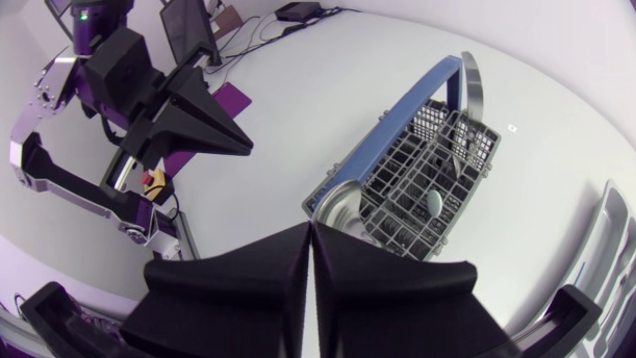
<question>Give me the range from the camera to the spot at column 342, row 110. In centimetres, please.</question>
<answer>It's about 49.6 centimetres away.</answer>
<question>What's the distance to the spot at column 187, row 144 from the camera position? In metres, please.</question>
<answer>It's roughly 0.175 metres from the lens.</answer>
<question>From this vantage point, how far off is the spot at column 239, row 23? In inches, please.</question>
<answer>Around 69.3 inches.</answer>
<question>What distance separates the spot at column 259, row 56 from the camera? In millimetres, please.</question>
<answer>805 millimetres.</answer>
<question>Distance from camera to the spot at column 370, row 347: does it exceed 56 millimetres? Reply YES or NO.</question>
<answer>NO.</answer>
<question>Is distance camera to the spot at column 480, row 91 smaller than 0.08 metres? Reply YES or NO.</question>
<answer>NO.</answer>
